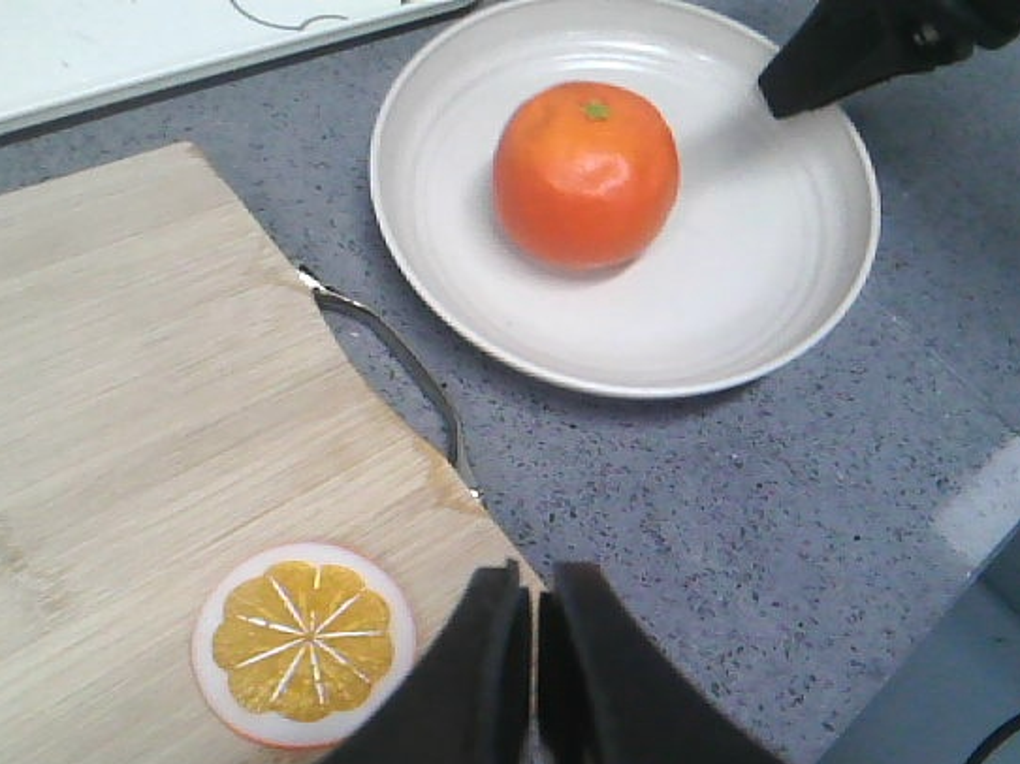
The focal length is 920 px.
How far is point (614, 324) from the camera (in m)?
0.364
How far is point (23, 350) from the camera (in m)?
0.284
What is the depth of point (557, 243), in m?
0.338
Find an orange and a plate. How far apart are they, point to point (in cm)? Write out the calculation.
Orange: at (586, 168), depth ≈ 32.6 cm
Plate: at (757, 262), depth ≈ 39.0 cm
Gap across the image ≈ 7.9 cm
Depth gap = 39.0 − 32.6 = 6.4 cm
Total distance = √(gap across the image² + depth gap²) = √(7.9² + 6.4²) = 10.2 cm
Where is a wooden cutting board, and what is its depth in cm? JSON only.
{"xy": [151, 413], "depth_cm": 28.3}
